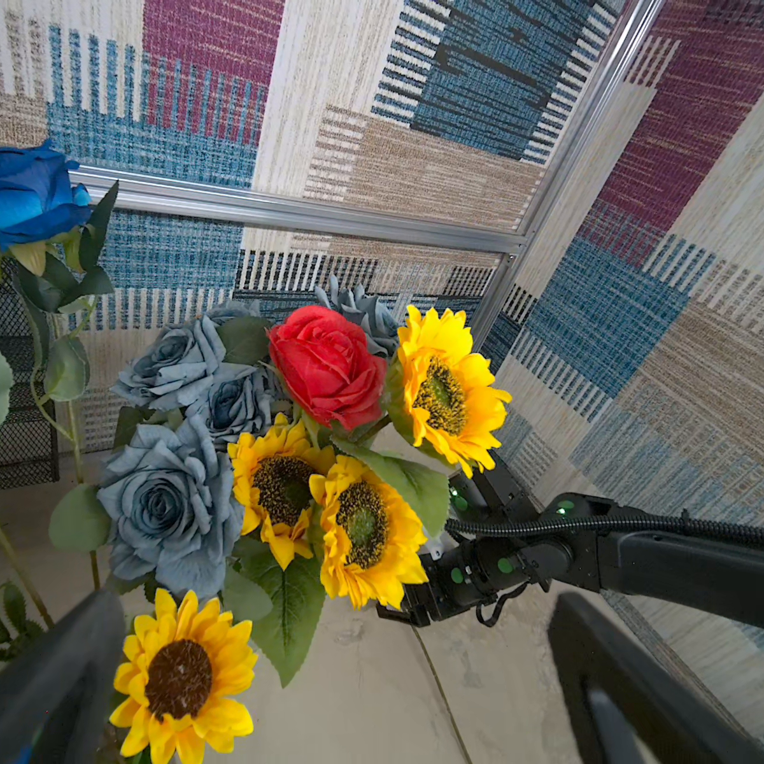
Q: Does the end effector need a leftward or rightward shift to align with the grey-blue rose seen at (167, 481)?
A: left
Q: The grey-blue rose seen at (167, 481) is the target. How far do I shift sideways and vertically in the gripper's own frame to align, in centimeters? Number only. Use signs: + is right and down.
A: (-10.3, 7.3)
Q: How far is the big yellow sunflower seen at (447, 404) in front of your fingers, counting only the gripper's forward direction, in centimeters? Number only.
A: 14.5
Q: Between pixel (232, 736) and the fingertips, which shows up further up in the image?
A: the fingertips
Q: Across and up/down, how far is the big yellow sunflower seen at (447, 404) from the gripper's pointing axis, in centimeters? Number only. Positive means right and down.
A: (5.5, 3.7)
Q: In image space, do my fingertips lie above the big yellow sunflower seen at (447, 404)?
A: no
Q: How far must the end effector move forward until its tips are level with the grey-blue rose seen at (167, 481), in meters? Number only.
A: 0.127
